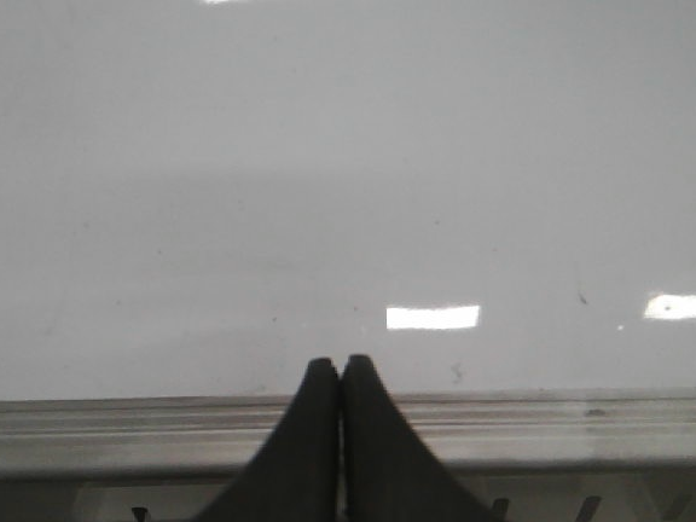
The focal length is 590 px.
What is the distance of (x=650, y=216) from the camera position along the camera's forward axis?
0.169 metres

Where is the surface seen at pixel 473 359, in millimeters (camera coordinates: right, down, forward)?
(35, 27, 167)

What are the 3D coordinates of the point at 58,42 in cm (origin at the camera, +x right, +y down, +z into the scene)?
(-8.3, -6.2, 16.7)

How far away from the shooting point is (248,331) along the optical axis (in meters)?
0.167

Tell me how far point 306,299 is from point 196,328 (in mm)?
32

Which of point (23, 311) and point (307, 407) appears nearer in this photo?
point (307, 407)

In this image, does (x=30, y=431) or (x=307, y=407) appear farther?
(x=30, y=431)

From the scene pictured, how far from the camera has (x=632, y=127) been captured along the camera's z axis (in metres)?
0.169

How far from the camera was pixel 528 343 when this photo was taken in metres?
0.168

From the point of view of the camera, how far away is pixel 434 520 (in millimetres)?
65

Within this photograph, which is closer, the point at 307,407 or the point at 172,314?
the point at 307,407

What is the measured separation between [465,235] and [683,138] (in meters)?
0.067

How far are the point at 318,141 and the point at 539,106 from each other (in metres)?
0.064

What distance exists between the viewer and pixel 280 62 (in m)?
0.168

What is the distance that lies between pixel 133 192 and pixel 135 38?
1.75 inches

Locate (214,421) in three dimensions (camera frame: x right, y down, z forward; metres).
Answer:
(-0.036, 0.043, 0.162)

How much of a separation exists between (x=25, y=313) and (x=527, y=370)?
0.141 metres

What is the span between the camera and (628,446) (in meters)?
0.161

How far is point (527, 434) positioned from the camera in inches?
6.40

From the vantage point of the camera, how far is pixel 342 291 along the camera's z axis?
168 millimetres

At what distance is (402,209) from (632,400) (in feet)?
0.267
